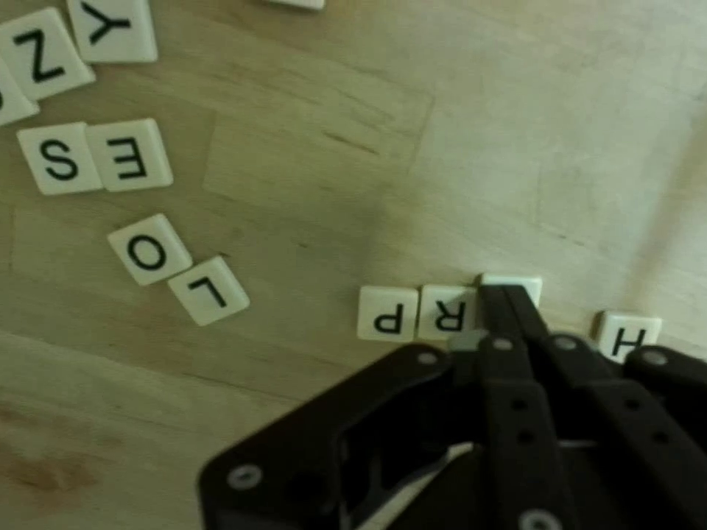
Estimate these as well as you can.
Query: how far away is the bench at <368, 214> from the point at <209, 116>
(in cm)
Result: Around 5.2 cm.
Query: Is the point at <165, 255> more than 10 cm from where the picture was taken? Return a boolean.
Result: True
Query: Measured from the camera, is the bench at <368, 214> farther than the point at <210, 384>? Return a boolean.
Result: False
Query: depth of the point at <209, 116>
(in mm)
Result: Around 155 mm.
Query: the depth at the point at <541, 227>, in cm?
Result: Around 16.1 cm.
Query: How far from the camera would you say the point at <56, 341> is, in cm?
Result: Around 19.1 cm.
